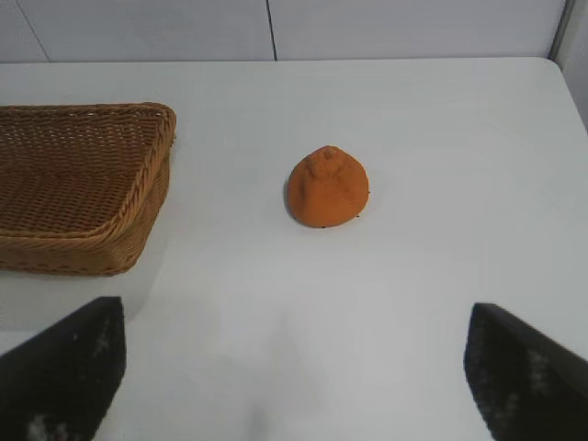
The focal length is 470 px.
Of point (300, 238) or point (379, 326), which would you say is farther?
point (300, 238)

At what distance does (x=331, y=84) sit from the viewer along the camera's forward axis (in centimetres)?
65.3

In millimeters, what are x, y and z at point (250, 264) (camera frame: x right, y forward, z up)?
(-44, 444, -51)

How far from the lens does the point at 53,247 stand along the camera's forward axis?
386 millimetres

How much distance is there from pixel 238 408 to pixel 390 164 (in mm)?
302

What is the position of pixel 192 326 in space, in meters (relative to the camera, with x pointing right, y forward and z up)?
(-0.089, 0.402, -0.100)

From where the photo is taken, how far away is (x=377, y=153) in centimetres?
54.1

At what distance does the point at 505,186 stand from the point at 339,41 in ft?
1.067

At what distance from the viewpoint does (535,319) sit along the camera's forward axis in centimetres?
38.2

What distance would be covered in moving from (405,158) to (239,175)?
18.9 centimetres

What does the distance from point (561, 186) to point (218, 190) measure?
35.7 cm

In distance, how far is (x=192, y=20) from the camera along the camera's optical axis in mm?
680

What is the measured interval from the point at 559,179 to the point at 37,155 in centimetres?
56.5

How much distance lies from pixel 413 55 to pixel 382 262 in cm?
37.4

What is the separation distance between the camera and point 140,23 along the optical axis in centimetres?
69.4

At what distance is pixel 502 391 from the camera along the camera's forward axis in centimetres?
10.5

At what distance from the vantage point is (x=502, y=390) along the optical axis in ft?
0.343

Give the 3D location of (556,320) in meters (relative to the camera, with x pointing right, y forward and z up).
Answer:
(0.207, 0.380, -0.088)

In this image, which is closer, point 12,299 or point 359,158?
point 12,299

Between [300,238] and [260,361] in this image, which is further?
[300,238]

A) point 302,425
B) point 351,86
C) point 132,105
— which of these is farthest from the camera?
point 351,86

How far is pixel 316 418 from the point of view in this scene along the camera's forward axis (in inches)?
13.44

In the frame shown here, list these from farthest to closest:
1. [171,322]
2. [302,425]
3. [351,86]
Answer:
[351,86]
[171,322]
[302,425]
